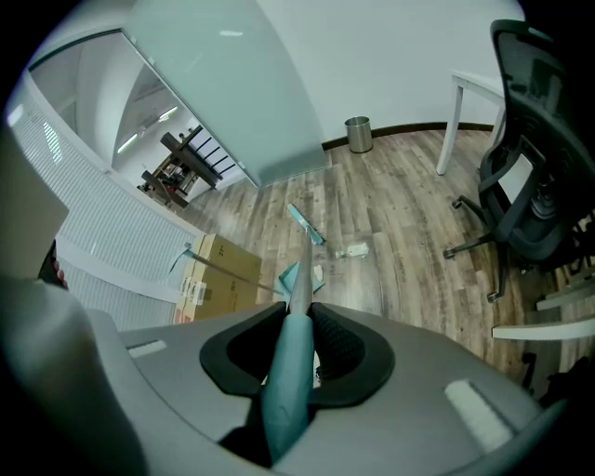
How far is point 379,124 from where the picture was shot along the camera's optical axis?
1.112m

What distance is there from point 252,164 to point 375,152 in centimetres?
125.7

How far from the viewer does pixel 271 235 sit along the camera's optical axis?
1.181 m

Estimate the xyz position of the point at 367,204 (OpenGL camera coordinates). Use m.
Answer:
(0.484, 0.221, -0.942)

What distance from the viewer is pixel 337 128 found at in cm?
124.3

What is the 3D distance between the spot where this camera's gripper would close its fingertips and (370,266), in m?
0.775

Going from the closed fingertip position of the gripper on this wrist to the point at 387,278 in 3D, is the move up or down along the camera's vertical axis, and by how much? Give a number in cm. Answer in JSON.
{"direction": "down", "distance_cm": 18.9}

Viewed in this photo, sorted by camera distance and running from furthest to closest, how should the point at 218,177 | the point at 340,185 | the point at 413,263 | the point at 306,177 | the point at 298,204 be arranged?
the point at 218,177, the point at 306,177, the point at 298,204, the point at 340,185, the point at 413,263

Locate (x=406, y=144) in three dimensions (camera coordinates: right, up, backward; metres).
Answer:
(1.045, 0.888, -1.039)

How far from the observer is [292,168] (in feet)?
4.523

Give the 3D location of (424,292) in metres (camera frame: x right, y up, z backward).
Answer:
(0.650, -0.304, -0.561)

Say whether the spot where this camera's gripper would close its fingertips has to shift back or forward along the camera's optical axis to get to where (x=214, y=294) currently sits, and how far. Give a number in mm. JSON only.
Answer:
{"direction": "forward", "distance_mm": 549}

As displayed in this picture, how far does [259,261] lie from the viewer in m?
1.070

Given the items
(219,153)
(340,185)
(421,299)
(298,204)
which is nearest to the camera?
(421,299)

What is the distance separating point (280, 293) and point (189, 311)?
510mm

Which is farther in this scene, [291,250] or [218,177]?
[218,177]

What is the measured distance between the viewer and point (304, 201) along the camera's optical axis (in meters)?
1.209

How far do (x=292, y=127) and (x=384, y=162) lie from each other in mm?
855

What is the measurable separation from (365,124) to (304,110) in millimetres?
558

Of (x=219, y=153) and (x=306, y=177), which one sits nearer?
(x=306, y=177)

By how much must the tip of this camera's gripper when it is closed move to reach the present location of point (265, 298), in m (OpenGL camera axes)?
(-0.243, -0.404, -0.820)

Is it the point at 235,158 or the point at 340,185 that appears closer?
the point at 340,185

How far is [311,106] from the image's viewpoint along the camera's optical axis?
3.476 ft

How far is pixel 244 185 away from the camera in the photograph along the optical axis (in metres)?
1.844

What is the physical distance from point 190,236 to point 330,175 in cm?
126.3

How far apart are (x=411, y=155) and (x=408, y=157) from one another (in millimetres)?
44

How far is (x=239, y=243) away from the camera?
4.307 feet
